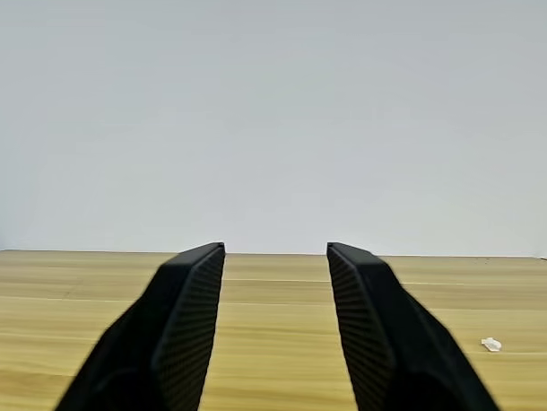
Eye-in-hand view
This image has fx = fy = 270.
What's the distance between the point at x=170, y=263 and the point at x=199, y=375, in m?

roughly 0.031 m

What's the distance between the white scrap at x=491, y=345 and the point at x=58, y=331, in m?

roughly 0.514 m

What's the distance between the point at x=280, y=325 and the point at x=274, y=378, in m?

roughly 0.096 m

What's the distance between the point at x=266, y=284 and the point at x=11, y=396, in m?

roughly 0.346 m

How far from the camera would you say the white scrap at x=491, y=345 is, in m?

roughly 0.295 m

Work out which of the point at x=58, y=331 and the point at x=11, y=396 is closer to the camera.

the point at x=11, y=396

Tell me the distance from the camera to the point at x=170, y=263. [m]

roughly 0.073 m

What's nearer the camera in this picture, the point at x=274, y=378 or the point at x=266, y=284?

the point at x=274, y=378

